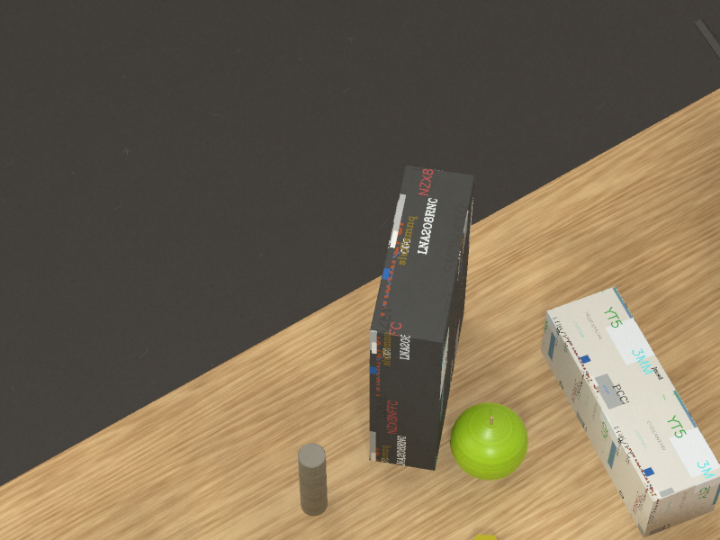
Query: Which has the larger depth value, the box at [418, 317] or the spot at pixel [256, 71]?
Result: the spot at pixel [256, 71]
Query: Which has the larger depth value, the cylinder at [312, 479] or the spot at pixel [205, 253]?
Result: the spot at pixel [205, 253]
Query: Which has the larger depth value, the spot at pixel [326, 136] or the spot at pixel [697, 438]?
Result: the spot at pixel [326, 136]
Query: Depth reading at the spot at pixel [682, 443]?
Result: around 1.56 metres
